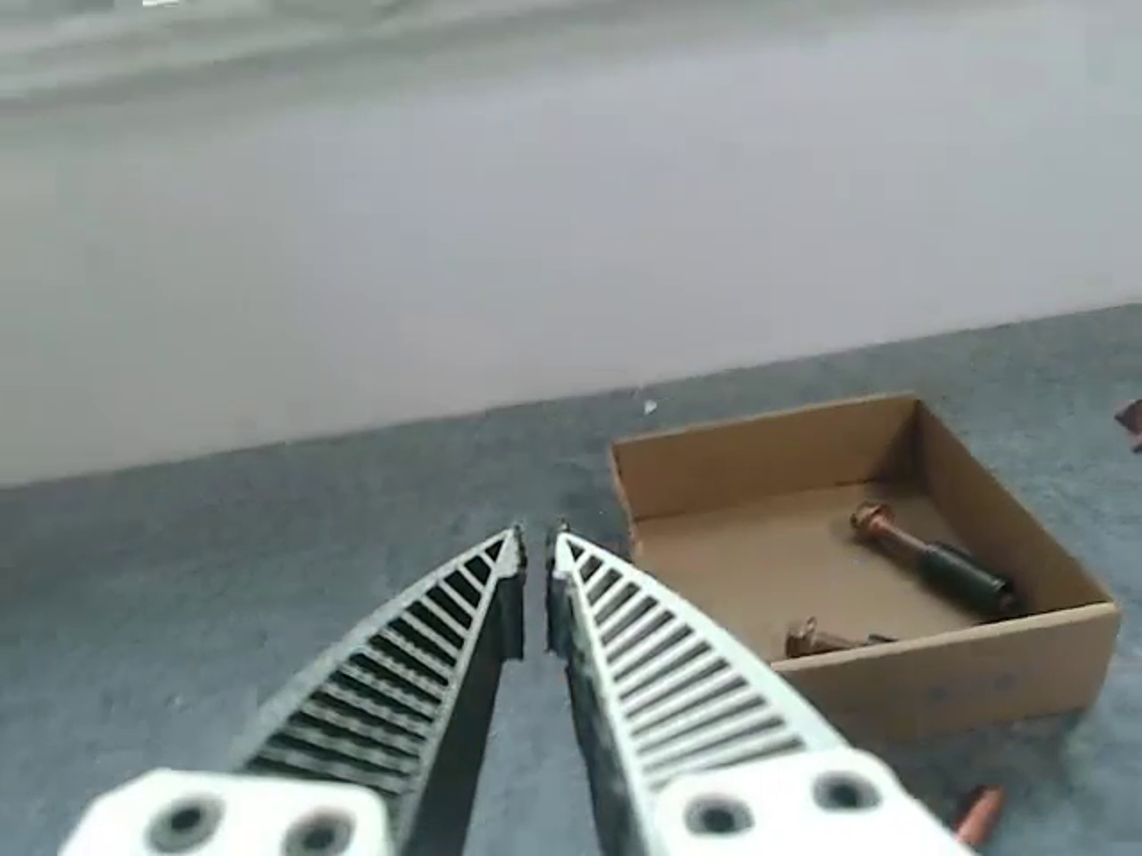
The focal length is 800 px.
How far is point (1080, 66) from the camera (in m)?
0.45
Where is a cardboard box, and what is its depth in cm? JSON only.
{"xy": [739, 507], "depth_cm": 41.1}
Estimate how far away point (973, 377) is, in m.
0.48
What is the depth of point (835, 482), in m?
0.41
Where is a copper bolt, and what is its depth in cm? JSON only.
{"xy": [973, 830], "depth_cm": 25.5}
